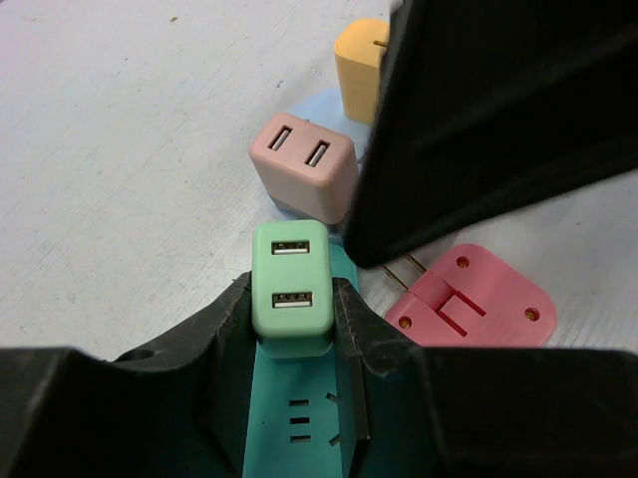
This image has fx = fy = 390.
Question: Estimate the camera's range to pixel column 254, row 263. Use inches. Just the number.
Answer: 5

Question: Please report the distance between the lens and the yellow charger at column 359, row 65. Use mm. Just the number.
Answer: 176

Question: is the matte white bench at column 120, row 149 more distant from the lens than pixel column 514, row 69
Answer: yes

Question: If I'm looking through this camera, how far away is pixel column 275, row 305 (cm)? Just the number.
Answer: 12

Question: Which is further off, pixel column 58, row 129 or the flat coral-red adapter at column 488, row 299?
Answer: pixel column 58, row 129

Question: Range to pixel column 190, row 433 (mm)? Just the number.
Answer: 65

